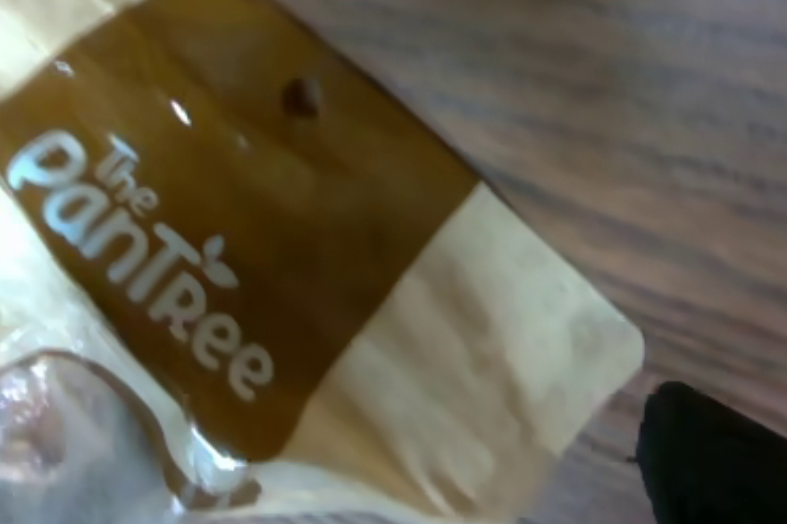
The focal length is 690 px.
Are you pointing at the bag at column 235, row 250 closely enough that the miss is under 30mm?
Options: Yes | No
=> Yes
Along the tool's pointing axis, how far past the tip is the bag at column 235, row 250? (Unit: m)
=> 0.032m.
